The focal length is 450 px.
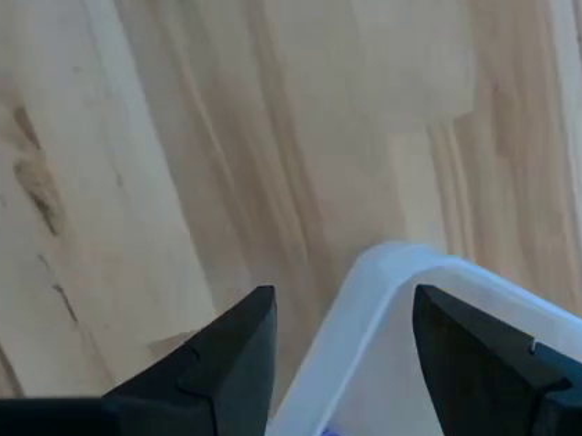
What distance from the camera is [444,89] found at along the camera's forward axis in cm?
18.2

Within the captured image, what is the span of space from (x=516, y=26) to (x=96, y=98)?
170 mm

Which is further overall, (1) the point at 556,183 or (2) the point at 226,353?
(1) the point at 556,183

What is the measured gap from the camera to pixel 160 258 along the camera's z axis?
0.616 ft

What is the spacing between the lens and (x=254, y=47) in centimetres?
17.6

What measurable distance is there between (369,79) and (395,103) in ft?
0.047

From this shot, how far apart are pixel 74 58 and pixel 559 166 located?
20.3cm

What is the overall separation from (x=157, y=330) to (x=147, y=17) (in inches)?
4.95

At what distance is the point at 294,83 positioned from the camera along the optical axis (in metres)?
0.179

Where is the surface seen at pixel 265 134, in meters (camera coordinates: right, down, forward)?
(-0.010, -0.033, 0.182)

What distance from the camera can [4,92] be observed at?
175 mm

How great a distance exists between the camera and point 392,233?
0.627ft

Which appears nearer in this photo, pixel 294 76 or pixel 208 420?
pixel 208 420

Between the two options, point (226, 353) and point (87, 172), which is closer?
point (226, 353)

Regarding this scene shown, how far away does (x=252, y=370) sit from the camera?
7.7 cm

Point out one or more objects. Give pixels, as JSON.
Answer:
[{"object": "clear tray", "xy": [391, 277]}]

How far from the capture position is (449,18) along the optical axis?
0.178 meters

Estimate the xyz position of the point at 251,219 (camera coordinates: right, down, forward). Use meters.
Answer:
(-0.016, 0.001, 0.187)
